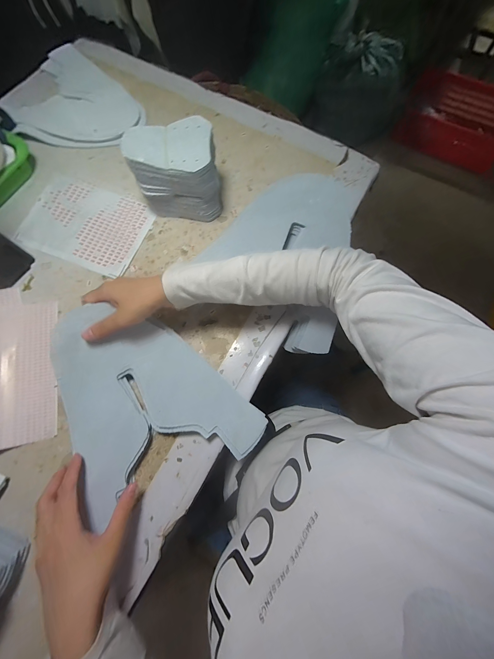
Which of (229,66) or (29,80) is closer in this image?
(29,80)

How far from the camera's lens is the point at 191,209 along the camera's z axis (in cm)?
40.7

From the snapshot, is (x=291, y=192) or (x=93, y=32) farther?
(x=93, y=32)

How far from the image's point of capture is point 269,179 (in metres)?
0.453

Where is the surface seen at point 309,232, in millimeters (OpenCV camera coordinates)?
(98, -151, 391)

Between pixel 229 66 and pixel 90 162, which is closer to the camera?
pixel 90 162

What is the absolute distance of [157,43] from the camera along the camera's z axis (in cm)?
143.0

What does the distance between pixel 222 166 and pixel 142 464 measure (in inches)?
20.06

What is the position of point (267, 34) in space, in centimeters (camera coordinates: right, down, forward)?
(10.1, -144.7, 123.5)

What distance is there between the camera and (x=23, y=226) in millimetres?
433

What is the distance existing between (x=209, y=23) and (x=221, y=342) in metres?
1.804

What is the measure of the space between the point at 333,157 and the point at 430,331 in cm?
42.5

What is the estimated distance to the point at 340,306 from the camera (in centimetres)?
27.6

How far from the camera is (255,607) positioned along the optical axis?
18.5 cm

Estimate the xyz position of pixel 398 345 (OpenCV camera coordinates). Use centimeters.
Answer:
(12.6, 1.3, 20.9)

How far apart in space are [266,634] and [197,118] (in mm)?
538

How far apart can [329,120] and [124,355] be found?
1910mm

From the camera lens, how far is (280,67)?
1.330 m

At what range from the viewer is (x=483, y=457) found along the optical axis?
0.140 meters

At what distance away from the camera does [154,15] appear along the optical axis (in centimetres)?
131.7

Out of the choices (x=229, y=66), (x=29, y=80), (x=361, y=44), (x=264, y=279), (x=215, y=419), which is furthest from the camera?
(x=229, y=66)

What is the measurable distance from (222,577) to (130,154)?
477 mm

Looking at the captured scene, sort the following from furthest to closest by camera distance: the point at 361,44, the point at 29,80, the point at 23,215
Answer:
the point at 361,44
the point at 29,80
the point at 23,215
